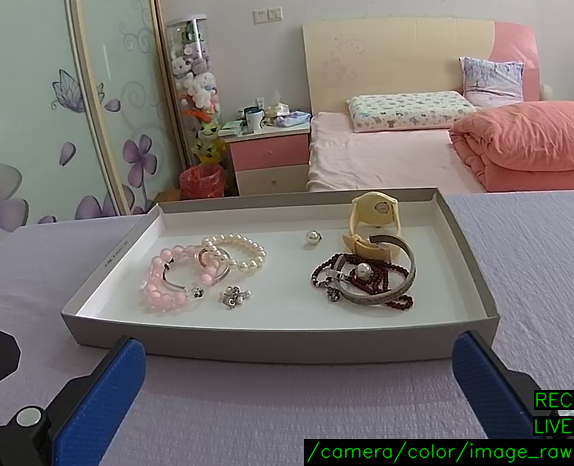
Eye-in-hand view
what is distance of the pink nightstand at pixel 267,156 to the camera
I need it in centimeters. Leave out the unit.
197.5
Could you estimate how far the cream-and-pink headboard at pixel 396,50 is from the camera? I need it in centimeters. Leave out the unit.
187.4
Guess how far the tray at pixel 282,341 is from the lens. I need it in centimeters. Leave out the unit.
22.1
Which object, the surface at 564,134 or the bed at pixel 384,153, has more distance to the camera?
bed at pixel 384,153
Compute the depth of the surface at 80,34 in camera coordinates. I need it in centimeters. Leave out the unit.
122.9
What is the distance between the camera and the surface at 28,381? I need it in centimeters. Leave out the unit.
23.4
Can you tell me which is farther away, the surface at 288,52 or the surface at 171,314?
surface at 288,52
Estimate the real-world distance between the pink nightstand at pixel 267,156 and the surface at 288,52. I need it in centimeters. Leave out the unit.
66.0
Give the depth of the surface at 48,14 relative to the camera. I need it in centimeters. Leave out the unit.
104.5
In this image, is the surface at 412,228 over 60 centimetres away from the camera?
nope
